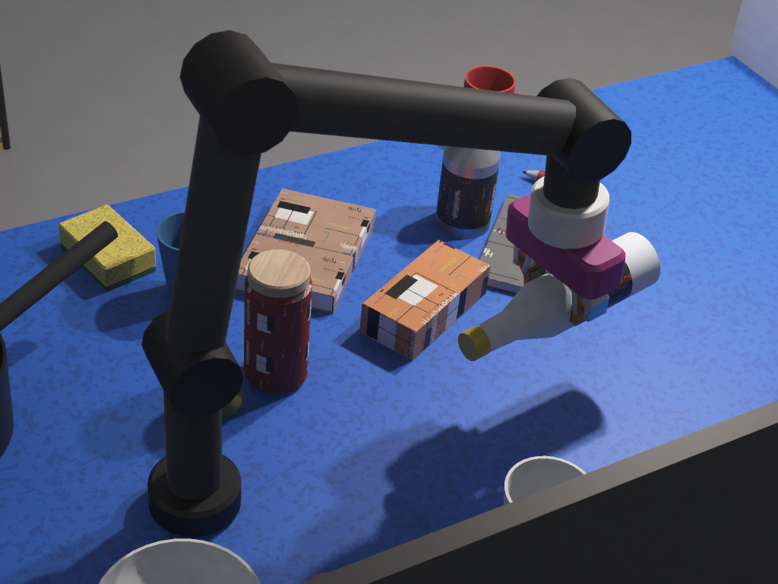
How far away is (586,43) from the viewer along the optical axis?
3321 mm

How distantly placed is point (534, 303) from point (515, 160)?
0.504 m

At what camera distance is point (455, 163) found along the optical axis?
1574mm

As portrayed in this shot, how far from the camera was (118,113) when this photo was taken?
2919mm

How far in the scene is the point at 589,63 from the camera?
10.652ft

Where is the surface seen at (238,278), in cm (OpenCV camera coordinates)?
(-17.0, -1.5, 151.9)

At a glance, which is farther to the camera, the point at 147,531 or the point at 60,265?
the point at 60,265

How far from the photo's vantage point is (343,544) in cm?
126.0

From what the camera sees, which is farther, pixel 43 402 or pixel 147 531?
pixel 43 402

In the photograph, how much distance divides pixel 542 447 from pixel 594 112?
0.377 metres

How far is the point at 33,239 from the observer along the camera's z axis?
5.151 ft

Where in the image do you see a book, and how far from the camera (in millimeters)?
(315, 239), 1570 millimeters

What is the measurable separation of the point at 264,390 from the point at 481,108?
434mm

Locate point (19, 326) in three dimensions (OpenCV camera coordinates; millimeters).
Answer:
(-402, 38, 1454)

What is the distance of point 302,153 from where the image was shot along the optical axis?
2856 millimetres

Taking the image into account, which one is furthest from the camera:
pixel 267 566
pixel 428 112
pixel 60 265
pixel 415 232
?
pixel 415 232

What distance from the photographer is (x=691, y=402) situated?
144.6cm

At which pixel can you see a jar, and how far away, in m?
(276, 321), 1.333 m

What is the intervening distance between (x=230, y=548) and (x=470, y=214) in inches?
21.75
